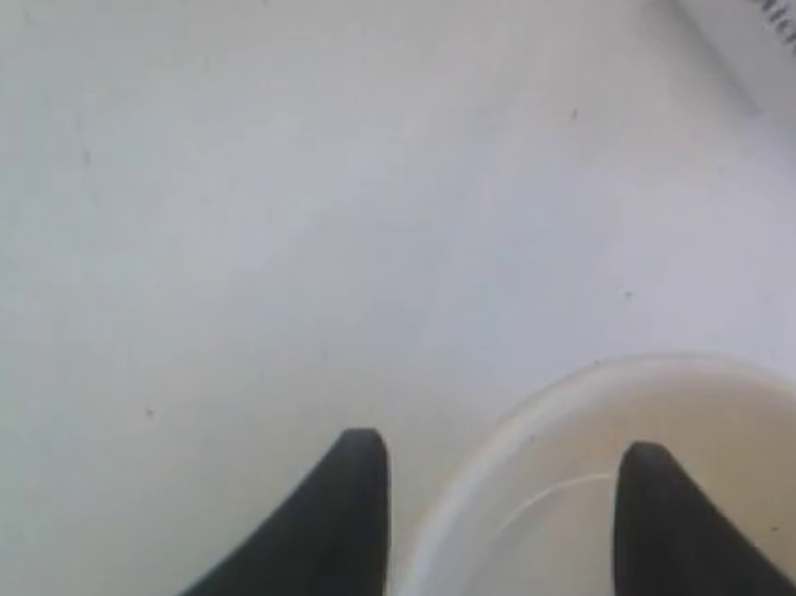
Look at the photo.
Nudging the Midea label at (782, 17) sideways with fingers on its right side in the camera's view: away from the gripper or toward the gripper?
(a) away from the gripper (b) toward the gripper
b
The cream bowl at (762, 507) sits toward which compass direction, west or east, if this photo was taken with the camera level and looking south?
(a) east (b) west
b
